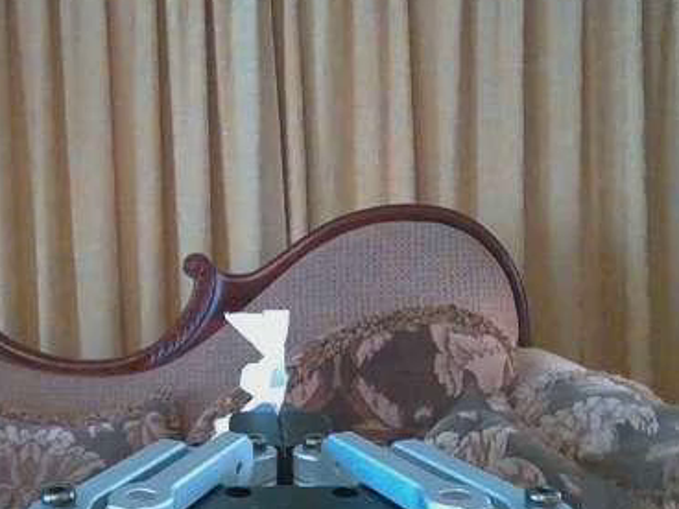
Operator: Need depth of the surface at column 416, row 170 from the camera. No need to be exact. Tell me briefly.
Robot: 2.4 m from the camera.
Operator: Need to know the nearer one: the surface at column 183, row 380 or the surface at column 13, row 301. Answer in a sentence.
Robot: That's the surface at column 183, row 380.
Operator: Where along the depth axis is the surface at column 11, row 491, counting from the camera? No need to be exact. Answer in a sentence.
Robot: The camera is 1.4 m from the surface at column 11, row 491.
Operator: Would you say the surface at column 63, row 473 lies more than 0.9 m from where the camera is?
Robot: Yes
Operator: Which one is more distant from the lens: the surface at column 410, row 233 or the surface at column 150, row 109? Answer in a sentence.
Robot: The surface at column 150, row 109 sits farther back.
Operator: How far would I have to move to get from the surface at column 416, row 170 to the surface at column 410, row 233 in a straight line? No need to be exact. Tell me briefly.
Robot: approx 0.6 m
